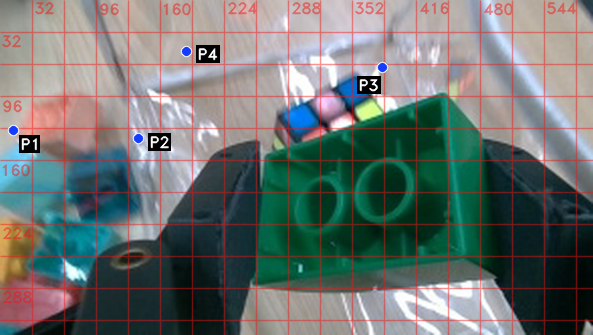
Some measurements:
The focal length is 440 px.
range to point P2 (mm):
287
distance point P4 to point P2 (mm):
71
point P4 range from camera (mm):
312
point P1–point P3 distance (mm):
248
